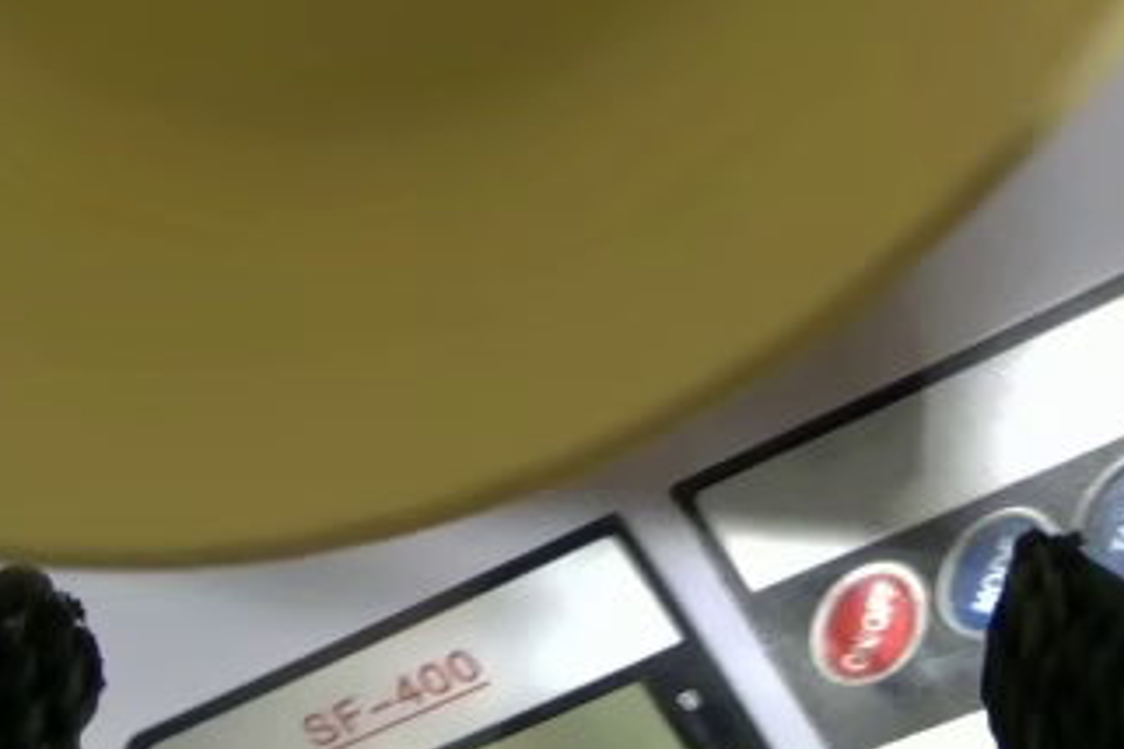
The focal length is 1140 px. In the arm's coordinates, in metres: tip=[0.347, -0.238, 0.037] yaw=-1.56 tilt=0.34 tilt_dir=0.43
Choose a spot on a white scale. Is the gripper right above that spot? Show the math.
White scale: at (649, 663)
Where the gripper would land: (562, 522)
Offset right in the picture ≈ 0.009 m
Offset up in the picture ≈ -0.016 m
Picture right, in the arm's axes = (cos(yaw), sin(yaw)) = (cos(-1.56), sin(-1.56)) = (0.011, -1.000)
Picture up, in the arm's axes = (-sin(yaw), cos(yaw)) = (1.000, 0.011)
Move = offset right · picture right + offset up · picture up = 0.009 · (0.011, -1.000) + (-0.016) · (1.000, 0.011) = (-0.016, -0.009) m
Target = tip + move = (0.347, -0.238) + (-0.016, -0.009) = (0.331, -0.247) m
Distance to move = √((-0.016)² + (-0.009)²) = 0.018 m
Lined up (within 0.02 m)? 0.018 < 0.02, so yes
